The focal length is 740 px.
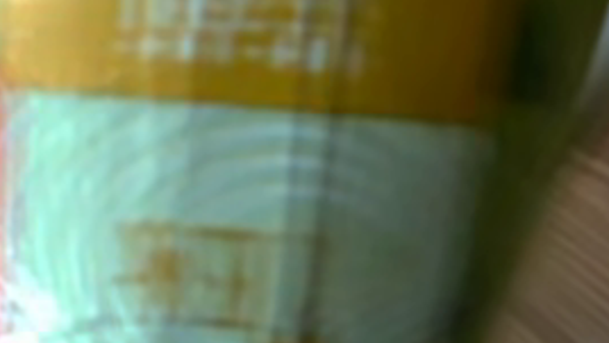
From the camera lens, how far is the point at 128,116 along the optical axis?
2.04 inches

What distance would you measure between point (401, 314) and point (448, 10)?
0.023m

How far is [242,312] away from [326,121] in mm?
15

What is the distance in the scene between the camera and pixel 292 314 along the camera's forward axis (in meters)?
0.056

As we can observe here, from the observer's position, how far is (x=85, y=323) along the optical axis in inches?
2.12

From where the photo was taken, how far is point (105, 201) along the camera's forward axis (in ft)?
0.173

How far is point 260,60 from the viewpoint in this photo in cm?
5.3

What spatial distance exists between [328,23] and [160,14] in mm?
12

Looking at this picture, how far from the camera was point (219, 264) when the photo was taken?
5.4cm

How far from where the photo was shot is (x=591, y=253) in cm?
35.7

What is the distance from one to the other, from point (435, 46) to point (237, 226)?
20 mm

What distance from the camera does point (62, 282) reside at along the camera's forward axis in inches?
2.11

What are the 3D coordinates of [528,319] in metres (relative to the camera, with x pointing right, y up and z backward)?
(0.104, -0.071, -0.368)

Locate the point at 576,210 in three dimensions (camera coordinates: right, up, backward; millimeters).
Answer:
(125, -19, -370)

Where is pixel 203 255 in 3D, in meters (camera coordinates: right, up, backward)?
(-0.007, -0.006, -0.054)

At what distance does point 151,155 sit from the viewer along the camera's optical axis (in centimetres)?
5.2

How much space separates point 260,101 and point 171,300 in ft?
0.053
